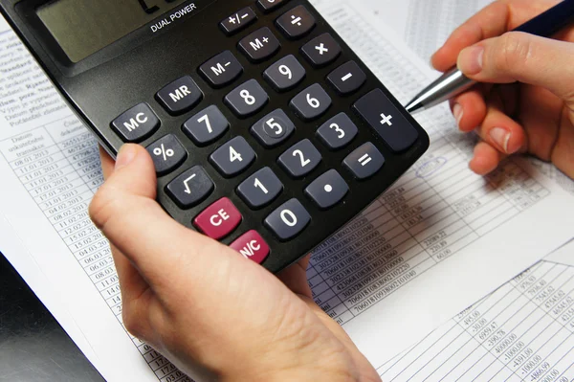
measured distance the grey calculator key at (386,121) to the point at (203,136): 6 cm
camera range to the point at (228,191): 26 cm
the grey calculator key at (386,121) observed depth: 28 cm
